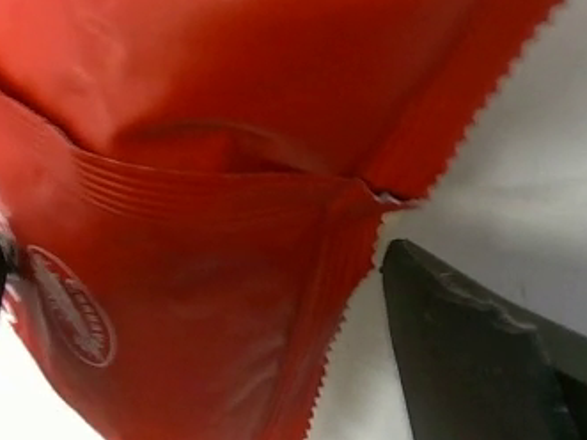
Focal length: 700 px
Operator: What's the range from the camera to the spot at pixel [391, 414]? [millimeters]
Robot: around 175 mm
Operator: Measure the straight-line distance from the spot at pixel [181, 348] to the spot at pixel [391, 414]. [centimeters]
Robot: around 7.8 cm
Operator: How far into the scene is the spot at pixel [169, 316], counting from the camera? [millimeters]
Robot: around 109 mm
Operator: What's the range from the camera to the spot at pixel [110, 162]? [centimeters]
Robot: around 9.3 cm
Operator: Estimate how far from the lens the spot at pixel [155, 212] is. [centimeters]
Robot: around 9.6 cm
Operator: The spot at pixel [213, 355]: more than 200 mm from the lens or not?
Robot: no
